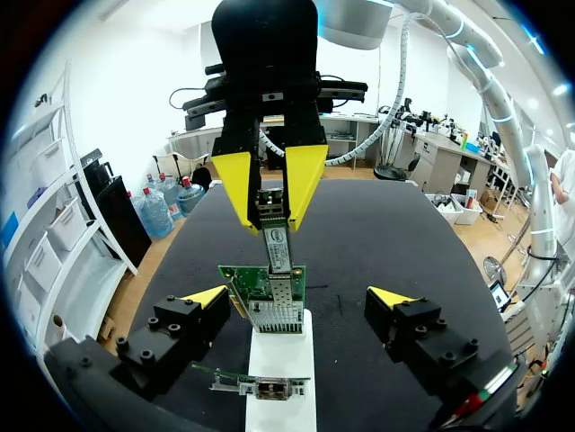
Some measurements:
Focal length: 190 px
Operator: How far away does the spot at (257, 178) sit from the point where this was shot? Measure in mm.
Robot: 126 millimetres
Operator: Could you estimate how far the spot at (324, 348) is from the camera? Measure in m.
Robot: 0.203 metres
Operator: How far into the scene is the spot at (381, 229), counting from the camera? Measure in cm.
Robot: 38.4 centimetres
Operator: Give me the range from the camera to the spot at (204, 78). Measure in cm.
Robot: 205.1 centimetres
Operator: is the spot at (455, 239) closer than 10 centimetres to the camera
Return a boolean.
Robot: False
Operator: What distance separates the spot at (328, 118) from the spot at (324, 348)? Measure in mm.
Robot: 2352 millimetres
